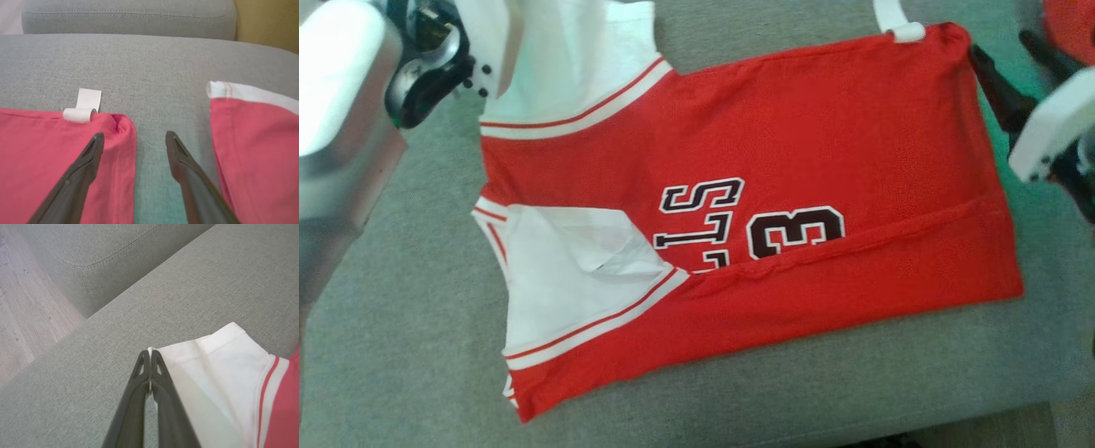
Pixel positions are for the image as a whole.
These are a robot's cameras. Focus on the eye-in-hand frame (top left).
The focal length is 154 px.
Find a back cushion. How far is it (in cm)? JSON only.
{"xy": [125, 15], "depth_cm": 33.2}
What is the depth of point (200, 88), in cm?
18.1
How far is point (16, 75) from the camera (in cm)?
19.5
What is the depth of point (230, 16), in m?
0.333
